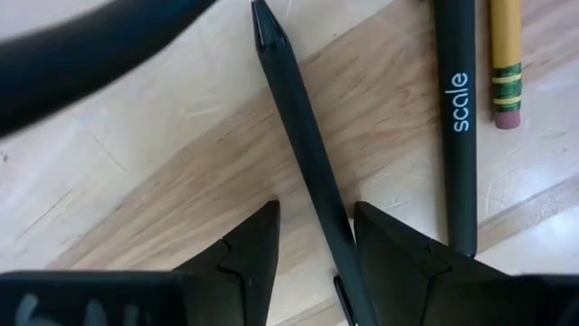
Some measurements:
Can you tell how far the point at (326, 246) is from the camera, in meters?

~0.114m

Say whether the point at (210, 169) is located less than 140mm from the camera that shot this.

Yes

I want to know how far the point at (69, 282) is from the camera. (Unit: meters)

~0.035m

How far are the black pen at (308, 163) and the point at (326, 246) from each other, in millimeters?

~39mm

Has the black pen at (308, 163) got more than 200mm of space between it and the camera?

No

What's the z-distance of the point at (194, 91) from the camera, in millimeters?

~88mm

